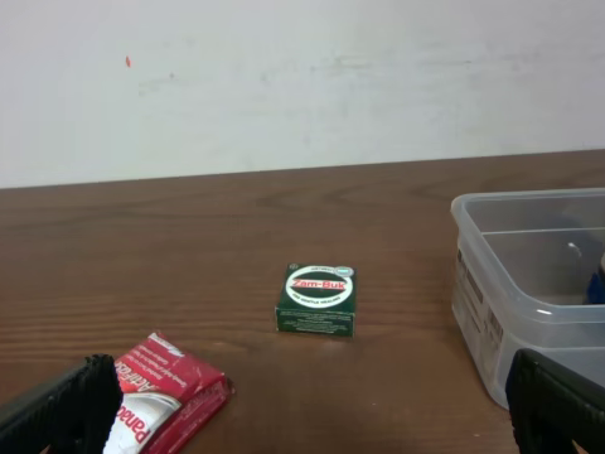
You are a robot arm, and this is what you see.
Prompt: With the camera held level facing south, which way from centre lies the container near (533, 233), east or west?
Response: west

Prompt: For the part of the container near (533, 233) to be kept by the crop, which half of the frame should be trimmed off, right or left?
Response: left

